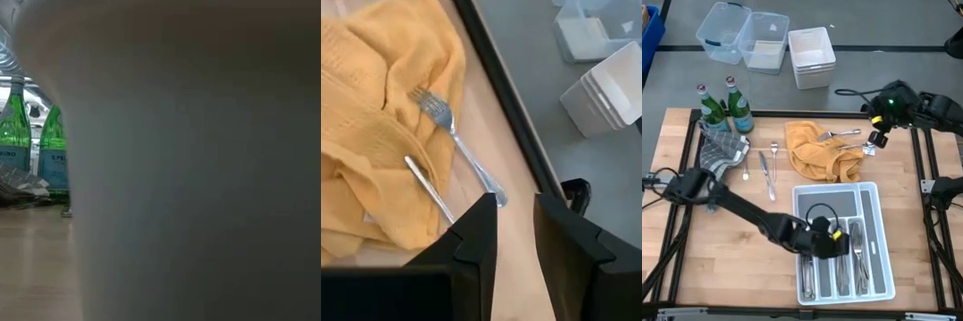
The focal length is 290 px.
gripper advance to level with the fork at pixel <454, 134> - 270 millimetres.
lateral correction for the fork at pixel <454, 134> - Left.
